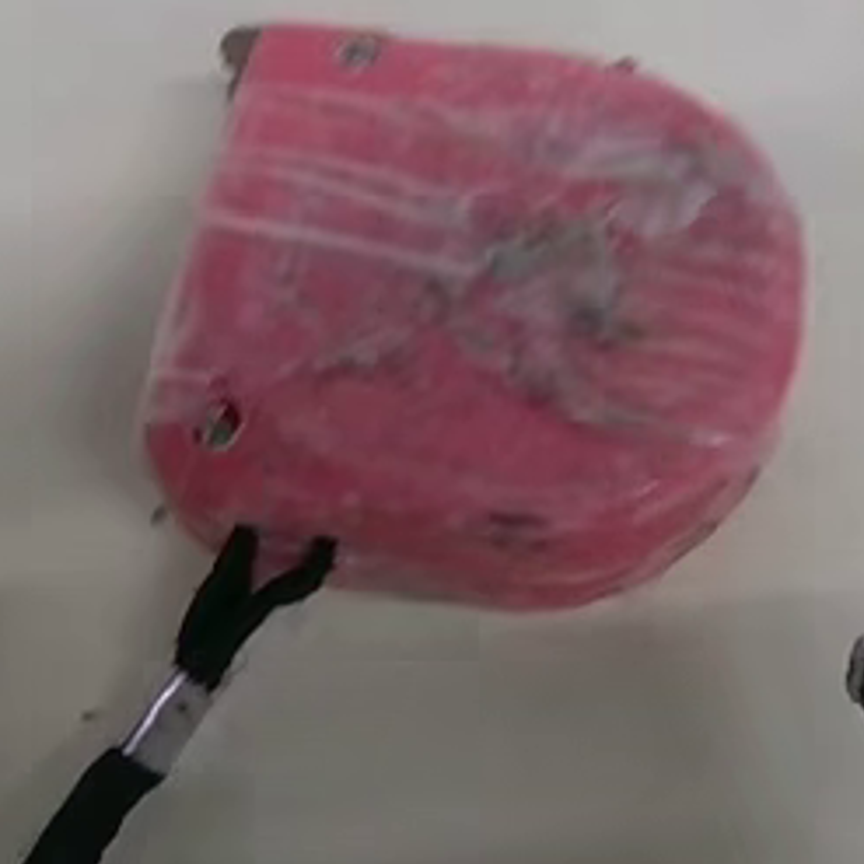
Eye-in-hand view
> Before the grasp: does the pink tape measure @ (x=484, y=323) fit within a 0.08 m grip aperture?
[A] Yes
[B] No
[A]
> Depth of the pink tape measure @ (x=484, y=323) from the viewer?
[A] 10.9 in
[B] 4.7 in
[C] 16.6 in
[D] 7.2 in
[B]
